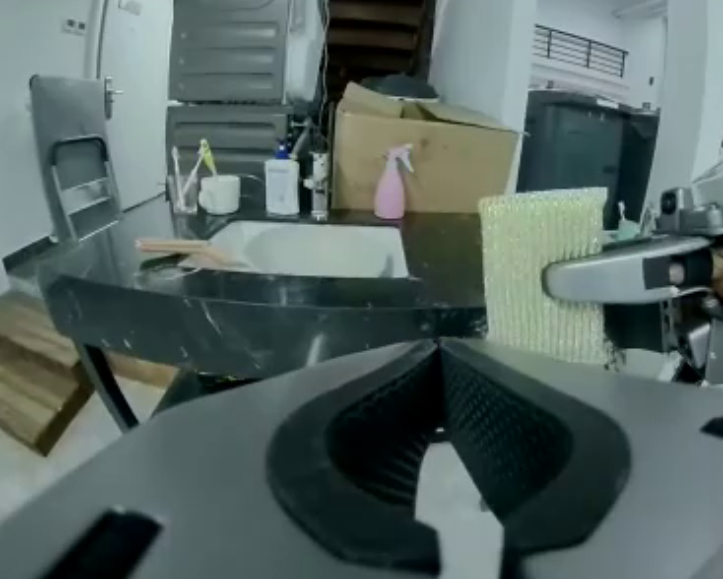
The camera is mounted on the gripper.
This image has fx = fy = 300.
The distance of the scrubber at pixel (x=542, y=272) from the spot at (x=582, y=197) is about 5.8 cm.
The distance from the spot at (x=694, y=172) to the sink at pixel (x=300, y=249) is 155.7 cm.
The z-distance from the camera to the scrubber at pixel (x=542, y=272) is 17.6 cm.
